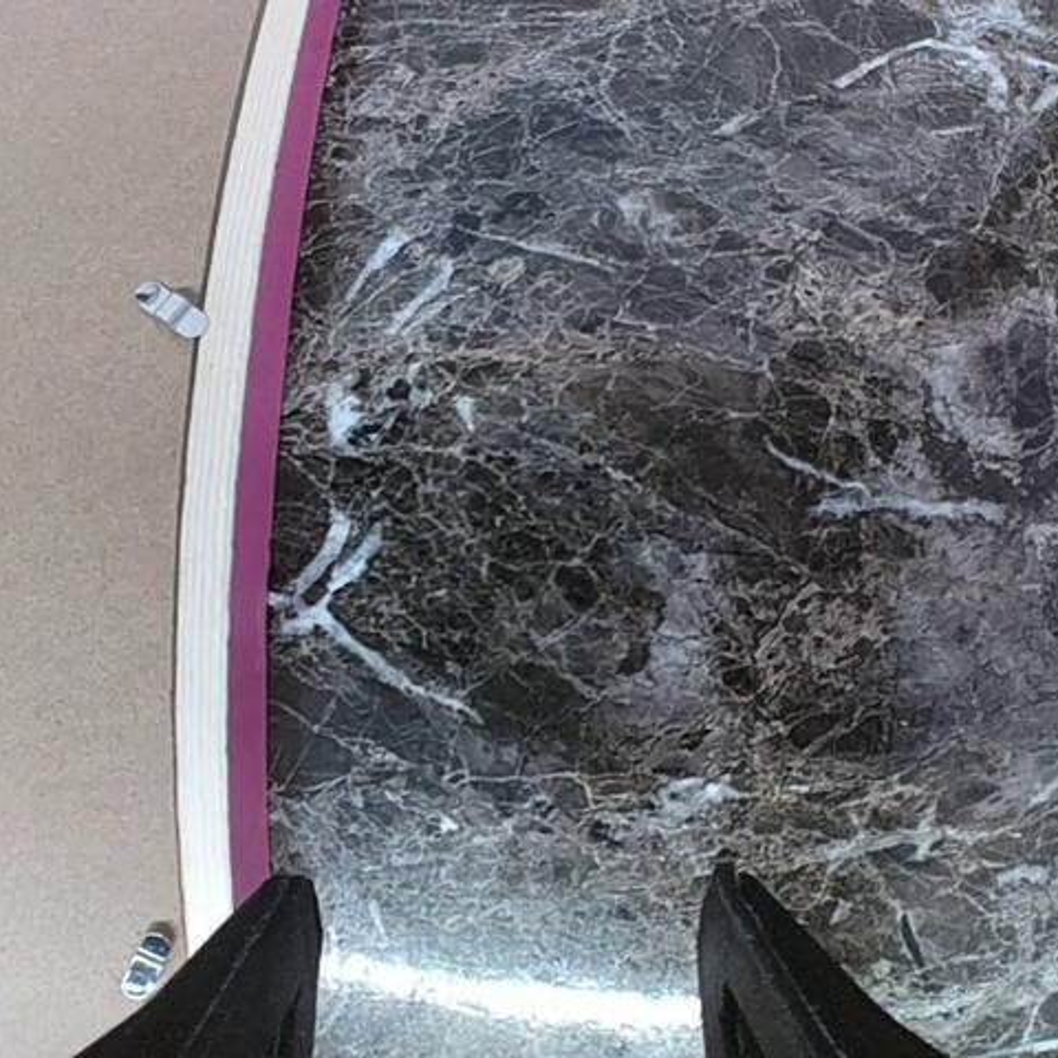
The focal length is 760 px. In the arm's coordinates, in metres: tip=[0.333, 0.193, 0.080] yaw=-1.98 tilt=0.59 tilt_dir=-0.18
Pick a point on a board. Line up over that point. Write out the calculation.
Board: at (1, 554)
Where the gripper would land: (557, 802)
Error right in the picture ~ -0.157 m
Error up in the picture ~ 0.056 m
Picture right, in the arm's axes = (cos(yaw), sin(yaw)) = (cos(-1.98), sin(-1.98)) = (-0.398, -0.917)
Picture up, in the arm's axes = (-sin(yaw), cos(yaw)) = (0.917, -0.398)
Move = error right * picture right + error up * picture up = -0.157 * (-0.398, -0.917) + 0.056 * (0.917, -0.398) = (0.114, 0.122) m
New position = tip + move = (0.333, 0.193) + (0.114, 0.122) = (0.447, 0.315) m
Length of the move = sqrt(0.114**2 + 0.122**2) = 0.167 m
Lined up before moving (within 0.02 m)? 0.167 >= 0.02, so no
